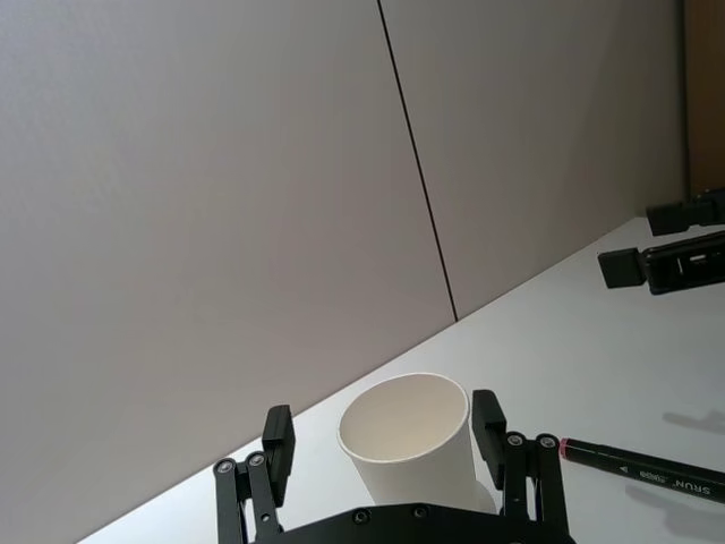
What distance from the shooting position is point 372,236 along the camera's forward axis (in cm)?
53.9

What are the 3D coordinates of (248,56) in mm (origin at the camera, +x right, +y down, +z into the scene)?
(-114, -206, 437)

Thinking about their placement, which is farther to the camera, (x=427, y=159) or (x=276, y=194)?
(x=427, y=159)

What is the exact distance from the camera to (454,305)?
0.62m

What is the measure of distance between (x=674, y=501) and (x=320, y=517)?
266 mm

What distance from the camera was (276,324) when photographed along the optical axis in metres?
0.50

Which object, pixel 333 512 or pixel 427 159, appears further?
pixel 427 159

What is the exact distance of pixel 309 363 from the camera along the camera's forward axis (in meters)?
0.53

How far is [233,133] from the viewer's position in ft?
1.45

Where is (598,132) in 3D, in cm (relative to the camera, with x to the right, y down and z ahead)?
(36.9, -21.0, 69.7)

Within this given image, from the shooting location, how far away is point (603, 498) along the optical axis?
317 mm

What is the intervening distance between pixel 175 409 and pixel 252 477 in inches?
13.73

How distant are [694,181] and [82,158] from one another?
0.96 meters

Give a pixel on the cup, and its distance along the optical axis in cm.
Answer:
(404,435), 32.8 cm

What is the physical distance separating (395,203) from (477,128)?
157mm

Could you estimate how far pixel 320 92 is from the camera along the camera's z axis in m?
0.48

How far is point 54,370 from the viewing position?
15.67 inches

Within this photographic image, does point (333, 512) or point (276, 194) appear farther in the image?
point (276, 194)
